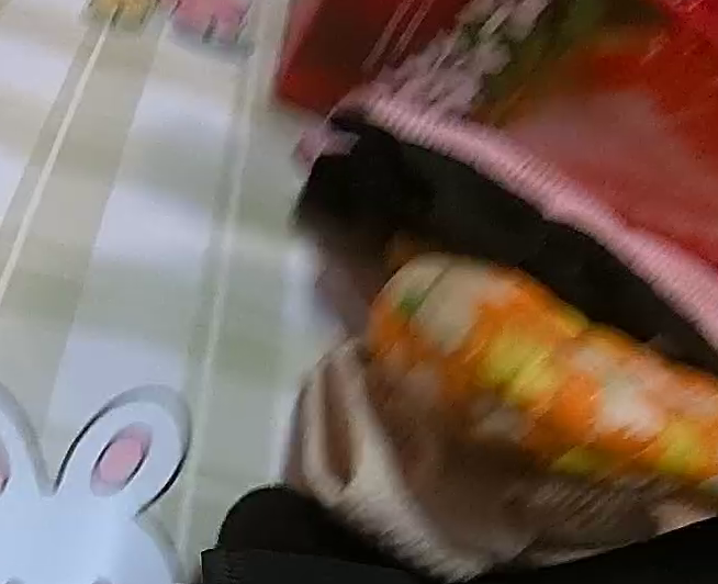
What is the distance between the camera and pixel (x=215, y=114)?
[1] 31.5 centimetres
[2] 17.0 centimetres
1
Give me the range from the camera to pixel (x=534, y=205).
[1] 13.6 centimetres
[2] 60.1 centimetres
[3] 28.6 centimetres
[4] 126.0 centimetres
3
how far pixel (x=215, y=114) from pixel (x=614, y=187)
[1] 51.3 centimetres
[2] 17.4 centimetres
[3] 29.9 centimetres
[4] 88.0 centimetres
2
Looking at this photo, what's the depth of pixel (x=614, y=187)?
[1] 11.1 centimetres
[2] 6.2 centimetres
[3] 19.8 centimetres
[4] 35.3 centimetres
4
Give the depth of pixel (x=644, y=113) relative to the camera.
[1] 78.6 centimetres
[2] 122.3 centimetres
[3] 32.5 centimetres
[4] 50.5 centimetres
3
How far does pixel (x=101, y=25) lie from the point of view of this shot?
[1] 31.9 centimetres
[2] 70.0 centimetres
1
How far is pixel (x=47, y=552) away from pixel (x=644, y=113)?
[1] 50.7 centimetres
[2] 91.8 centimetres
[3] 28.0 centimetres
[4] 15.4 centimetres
3
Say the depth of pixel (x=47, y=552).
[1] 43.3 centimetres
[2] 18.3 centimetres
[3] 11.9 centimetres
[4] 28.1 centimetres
2
